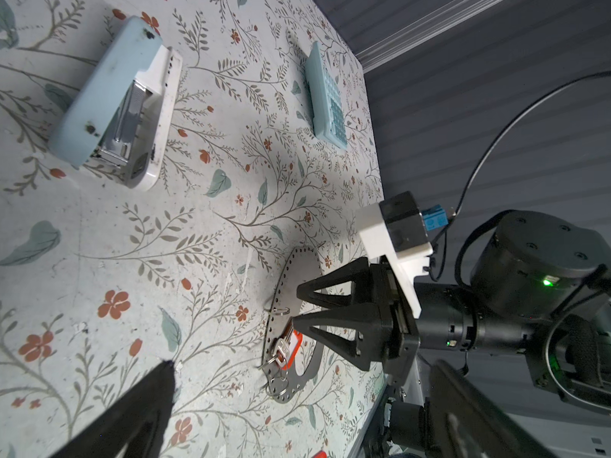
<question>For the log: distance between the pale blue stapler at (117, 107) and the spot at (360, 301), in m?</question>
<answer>That's roughly 0.25 m.</answer>
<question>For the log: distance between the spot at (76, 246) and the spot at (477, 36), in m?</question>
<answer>That's roughly 0.84 m.</answer>
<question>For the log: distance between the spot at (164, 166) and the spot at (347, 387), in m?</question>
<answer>That's roughly 0.37 m.</answer>
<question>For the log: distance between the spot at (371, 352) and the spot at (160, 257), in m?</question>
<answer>That's roughly 0.19 m.</answer>
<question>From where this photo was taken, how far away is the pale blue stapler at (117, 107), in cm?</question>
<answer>I'd estimate 15 cm.</answer>
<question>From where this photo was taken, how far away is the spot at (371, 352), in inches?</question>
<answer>I'd estimate 9 in.</answer>
